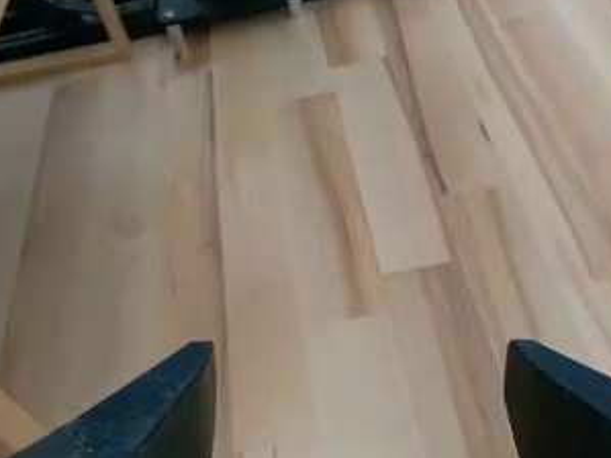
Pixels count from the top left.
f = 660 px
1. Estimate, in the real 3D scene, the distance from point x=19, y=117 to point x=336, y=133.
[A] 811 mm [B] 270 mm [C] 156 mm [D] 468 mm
B
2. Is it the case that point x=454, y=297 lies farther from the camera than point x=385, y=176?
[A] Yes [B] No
B
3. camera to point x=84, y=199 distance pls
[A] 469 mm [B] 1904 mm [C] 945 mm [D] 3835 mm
A
